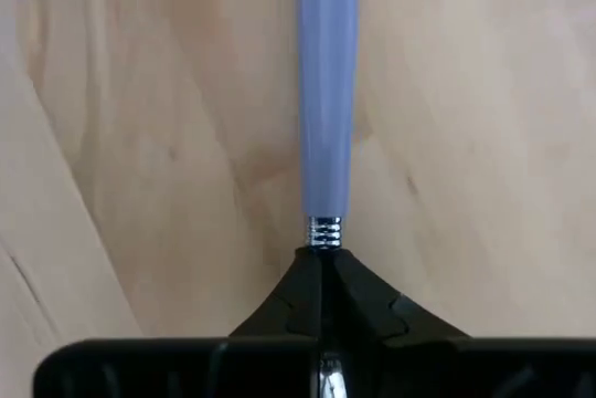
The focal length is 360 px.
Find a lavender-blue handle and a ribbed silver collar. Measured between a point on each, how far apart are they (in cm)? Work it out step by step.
Lavender-blue handle: at (328, 111), depth ~ 10.4 cm
Ribbed silver collar: at (326, 233), depth ~ 10.6 cm
Offset in the image plane ~ 3.6 cm
Depth offset = 10.6 - 10.4 = 0.2 cm
Straight-line distance = sqrt(offset in the image plane**2 + depth offset**2) = sqrt(3.6**2 + 0.2**2) = 3.6 cm
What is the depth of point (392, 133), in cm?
11.5
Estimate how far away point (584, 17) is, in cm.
11.6
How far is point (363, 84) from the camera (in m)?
0.113
